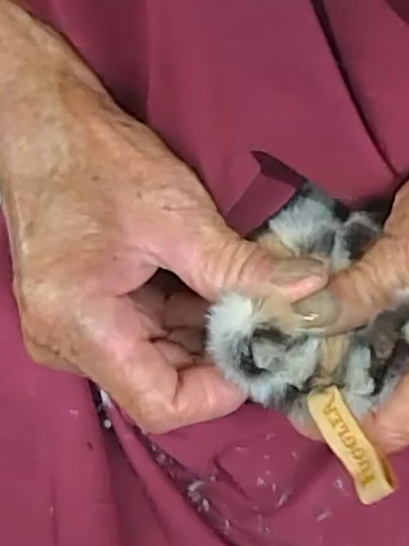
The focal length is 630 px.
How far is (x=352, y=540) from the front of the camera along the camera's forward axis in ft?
0.735

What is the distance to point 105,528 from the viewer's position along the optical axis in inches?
10.15

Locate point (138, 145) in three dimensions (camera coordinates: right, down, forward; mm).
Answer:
(-19, -36, 203)

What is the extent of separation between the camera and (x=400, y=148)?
0.190 metres

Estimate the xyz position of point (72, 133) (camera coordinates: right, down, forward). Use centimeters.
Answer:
(-3.7, -3.8, 20.1)

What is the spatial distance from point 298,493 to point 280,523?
1.5 centimetres

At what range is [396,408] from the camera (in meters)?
0.172

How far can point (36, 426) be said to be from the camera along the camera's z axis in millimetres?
292

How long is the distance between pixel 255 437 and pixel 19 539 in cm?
11.2

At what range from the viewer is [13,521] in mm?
267

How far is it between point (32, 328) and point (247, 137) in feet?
0.260

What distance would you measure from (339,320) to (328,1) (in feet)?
0.279

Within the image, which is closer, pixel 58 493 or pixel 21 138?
pixel 21 138

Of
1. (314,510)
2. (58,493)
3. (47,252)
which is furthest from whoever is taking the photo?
(58,493)

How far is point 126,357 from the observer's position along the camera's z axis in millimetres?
185

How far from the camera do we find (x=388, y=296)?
0.190m

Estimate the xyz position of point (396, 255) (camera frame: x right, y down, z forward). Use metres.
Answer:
(0.057, -0.005, 0.184)

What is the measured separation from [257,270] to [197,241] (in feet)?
0.067

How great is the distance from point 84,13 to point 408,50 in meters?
0.101

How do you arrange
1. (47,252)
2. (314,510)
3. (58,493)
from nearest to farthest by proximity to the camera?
(47,252) < (314,510) < (58,493)

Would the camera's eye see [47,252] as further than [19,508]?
No

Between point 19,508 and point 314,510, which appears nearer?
point 314,510

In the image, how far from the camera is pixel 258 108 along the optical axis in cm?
17.2
